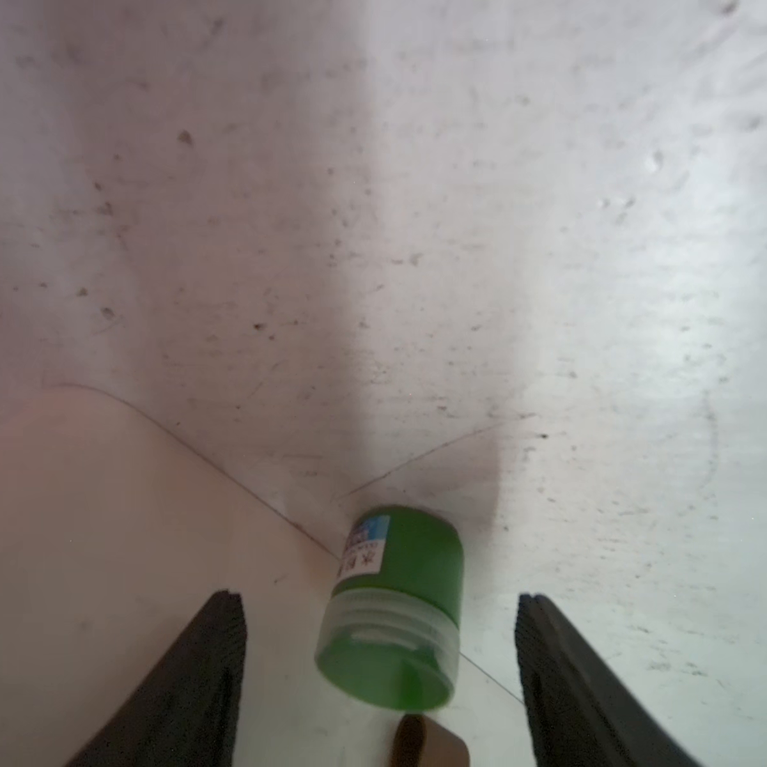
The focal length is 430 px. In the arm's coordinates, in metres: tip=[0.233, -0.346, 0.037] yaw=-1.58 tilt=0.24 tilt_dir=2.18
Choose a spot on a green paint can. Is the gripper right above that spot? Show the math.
Green paint can: at (408, 565)
Going straight down, the gripper lands at: (393, 619)
Gap right in the picture ≈ 0.002 m
Gap up in the picture ≈ 0.005 m
Picture right, in the arm's axes = (cos(yaw), sin(yaw)) = (cos(-1.58), sin(-1.58)) = (-0.009, -1.000)
Picture up, in the arm's axes = (-sin(yaw), cos(yaw)) = (1.000, -0.009)
Move = gap right × picture right + gap up × picture up = 0.002 × (-0.009, -1.000) + 0.005 × (1.000, -0.009) = (0.005, -0.002) m
New position = tip + move = (0.233, -0.346) + (0.005, -0.002) = (0.238, -0.348) m
Length of the move = √(0.005² + (-0.002)²) = 0.005 m
Lined up (within 0.02 m)? 0.005 < 0.02, so yes
